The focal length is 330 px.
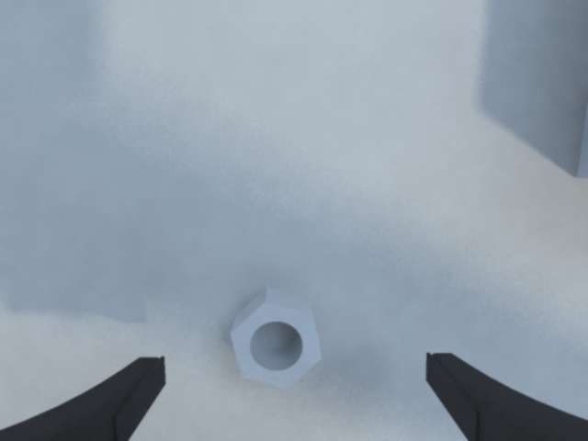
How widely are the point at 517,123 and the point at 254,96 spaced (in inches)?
3.38

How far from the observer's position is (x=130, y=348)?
0.114m

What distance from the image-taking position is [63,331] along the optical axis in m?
0.113

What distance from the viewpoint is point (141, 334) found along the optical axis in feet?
0.372

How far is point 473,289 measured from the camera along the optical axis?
0.114 m

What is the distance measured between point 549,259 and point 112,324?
153 mm

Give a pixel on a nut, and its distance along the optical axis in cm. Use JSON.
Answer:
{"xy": [273, 358], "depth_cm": 10.8}

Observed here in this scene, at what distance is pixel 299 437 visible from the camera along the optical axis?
0.396ft

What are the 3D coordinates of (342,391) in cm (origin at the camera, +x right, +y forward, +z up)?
(1.8, 11.8, -6.2)

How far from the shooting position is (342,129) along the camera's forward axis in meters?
0.105

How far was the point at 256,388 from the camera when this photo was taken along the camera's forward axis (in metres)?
0.117

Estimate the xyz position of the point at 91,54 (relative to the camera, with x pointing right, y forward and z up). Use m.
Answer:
(-0.062, 0.100, 0.051)

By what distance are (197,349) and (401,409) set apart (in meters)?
0.078

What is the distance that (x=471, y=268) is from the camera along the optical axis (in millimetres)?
113

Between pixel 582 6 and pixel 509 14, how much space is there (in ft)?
0.075
